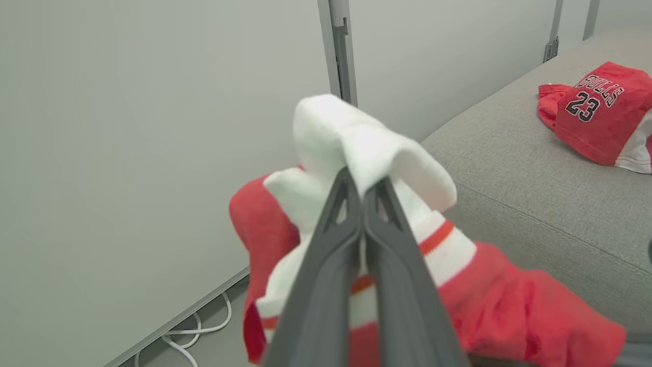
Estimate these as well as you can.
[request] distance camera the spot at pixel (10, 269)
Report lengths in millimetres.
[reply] 518 millimetres.
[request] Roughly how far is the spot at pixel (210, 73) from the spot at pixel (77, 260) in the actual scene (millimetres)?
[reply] 340 millimetres.
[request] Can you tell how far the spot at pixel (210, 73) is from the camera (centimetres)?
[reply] 57.3 centimetres.
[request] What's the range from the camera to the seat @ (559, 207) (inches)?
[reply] 15.3 inches.
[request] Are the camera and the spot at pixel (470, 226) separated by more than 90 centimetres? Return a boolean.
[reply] False
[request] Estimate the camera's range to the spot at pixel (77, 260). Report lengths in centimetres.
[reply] 56.8 centimetres.
